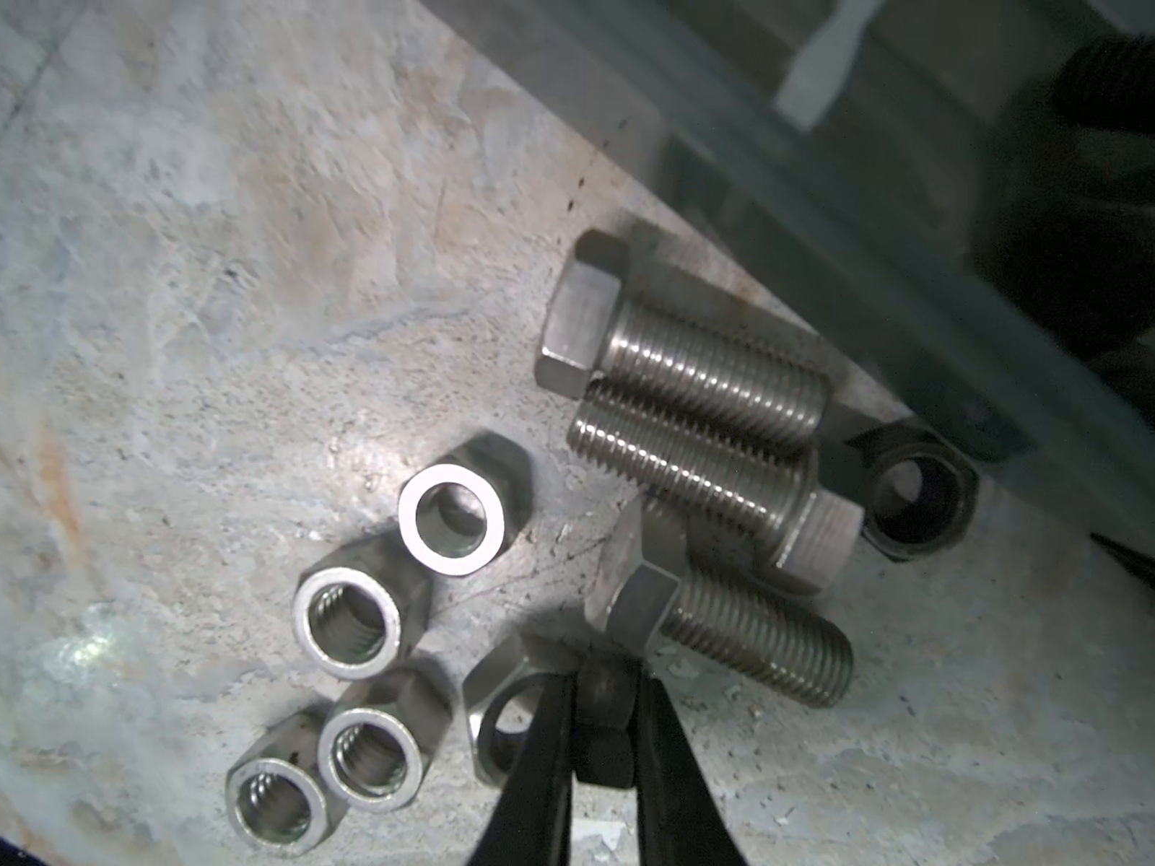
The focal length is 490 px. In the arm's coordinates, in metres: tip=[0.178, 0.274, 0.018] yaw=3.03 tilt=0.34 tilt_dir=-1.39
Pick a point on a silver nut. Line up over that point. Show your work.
Silver nut: at (391, 716)
Spot straight below the gripper: (593, 705)
Error right in the image ≈ -0.043 m
Error up in the image ≈ -0.007 m
Image right, in the arm's axes = (cos(yaw), sin(yaw)) = (cos(3.03), sin(3.03)) = (-0.994, 0.111)
Image up, in the arm's axes = (-sin(yaw), cos(yaw)) = (-0.111, -0.994)
Move = error right × image right + error up × image up = -0.043 × (-0.994, 0.111) + (-0.007) × (-0.111, -0.994) = (0.044, 0.002) m
Goal = tip + move = (0.178, 0.274) + (0.044, 0.002) = (0.222, 0.276) m
Distance to move = √(0.044² + 0.002²) = 0.044 m
Already lined up (within 0.02 m)? 0.044 ≥ 0.02, so no
